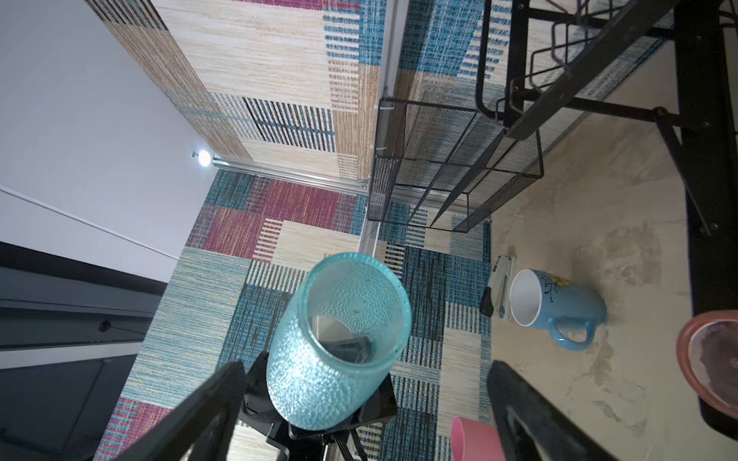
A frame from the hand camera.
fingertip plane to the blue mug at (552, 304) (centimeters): 23
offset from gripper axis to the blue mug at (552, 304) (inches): 10 to the right, 7 down
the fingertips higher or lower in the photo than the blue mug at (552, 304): lower
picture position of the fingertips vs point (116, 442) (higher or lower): higher
